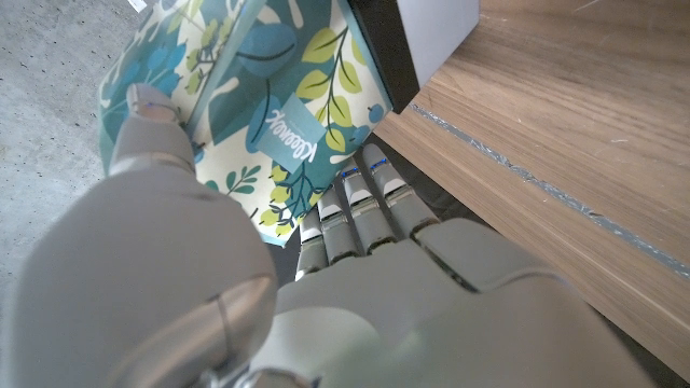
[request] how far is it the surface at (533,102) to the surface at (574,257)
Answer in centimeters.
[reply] 24.4 centimeters.
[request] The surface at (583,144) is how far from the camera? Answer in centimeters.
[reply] 17.9 centimeters.
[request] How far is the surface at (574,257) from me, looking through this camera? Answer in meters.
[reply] 0.314 meters.
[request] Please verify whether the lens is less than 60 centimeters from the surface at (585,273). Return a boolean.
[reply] True
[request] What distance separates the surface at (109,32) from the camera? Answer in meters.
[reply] 0.769 meters.
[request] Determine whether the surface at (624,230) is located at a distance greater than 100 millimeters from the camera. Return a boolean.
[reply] True
